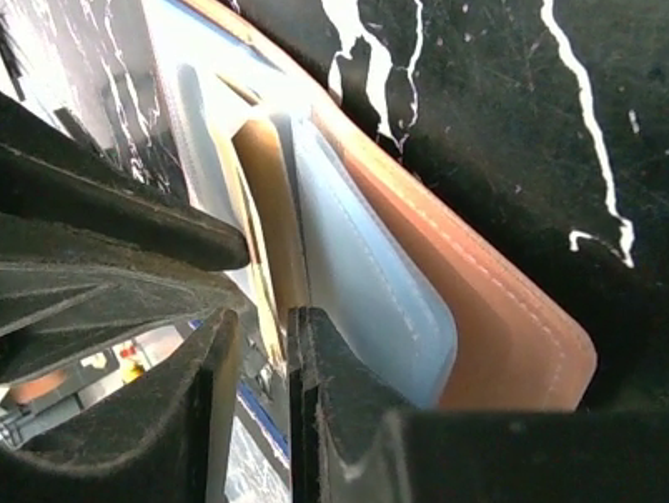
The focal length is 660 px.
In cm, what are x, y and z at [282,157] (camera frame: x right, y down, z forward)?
(-1.1, -2.0, 13.8)

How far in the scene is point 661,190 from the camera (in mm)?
78

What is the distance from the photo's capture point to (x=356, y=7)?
0.112 metres

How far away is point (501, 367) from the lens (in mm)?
102

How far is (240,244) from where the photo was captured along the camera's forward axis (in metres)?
0.188

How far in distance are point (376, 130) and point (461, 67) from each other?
29 mm

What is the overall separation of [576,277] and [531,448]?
6.8cm

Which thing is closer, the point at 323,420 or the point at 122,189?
the point at 323,420

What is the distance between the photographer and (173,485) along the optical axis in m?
0.062

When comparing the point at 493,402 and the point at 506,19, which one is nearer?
the point at 506,19

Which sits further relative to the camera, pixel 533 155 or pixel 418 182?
pixel 418 182

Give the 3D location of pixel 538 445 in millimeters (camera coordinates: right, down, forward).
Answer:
(10, 10, 34)

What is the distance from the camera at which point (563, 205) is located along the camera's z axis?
92 millimetres

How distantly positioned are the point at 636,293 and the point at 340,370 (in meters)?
0.042

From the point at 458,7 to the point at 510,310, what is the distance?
44mm

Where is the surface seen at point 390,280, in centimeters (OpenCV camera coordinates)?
(0.9, 0.5, 11.4)

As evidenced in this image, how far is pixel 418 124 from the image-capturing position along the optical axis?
0.369 ft

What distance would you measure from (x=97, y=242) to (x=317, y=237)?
6.3cm

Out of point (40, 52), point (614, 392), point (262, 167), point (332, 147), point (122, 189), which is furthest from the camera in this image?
point (40, 52)

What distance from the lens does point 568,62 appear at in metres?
0.081

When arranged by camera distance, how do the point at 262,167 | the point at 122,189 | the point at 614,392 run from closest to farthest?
the point at 614,392 → the point at 262,167 → the point at 122,189

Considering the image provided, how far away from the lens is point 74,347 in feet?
0.609

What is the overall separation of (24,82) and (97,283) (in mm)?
559
